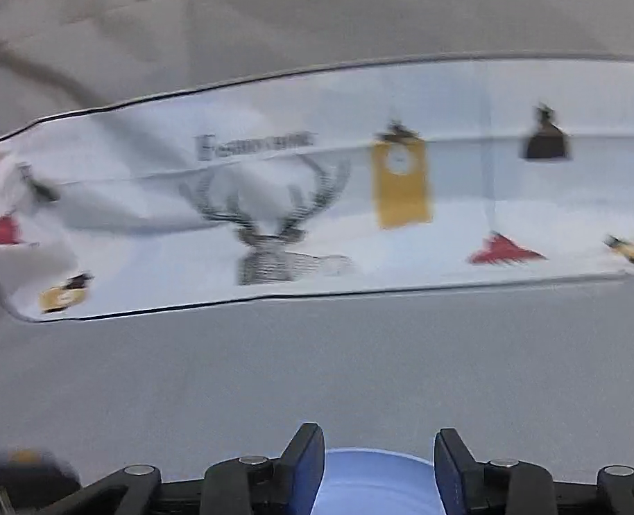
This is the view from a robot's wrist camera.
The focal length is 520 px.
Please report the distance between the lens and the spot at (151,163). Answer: 57.9 cm
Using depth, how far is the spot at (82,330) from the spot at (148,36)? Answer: 33.4 cm
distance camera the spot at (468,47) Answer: 51.9 cm
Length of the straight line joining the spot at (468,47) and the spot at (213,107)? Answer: 28.7 cm
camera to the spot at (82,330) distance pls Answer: 49.2 cm
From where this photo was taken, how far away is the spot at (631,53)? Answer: 48.9 cm
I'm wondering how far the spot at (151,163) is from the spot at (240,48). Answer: 16.4 cm
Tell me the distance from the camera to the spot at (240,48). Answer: 54.5 cm
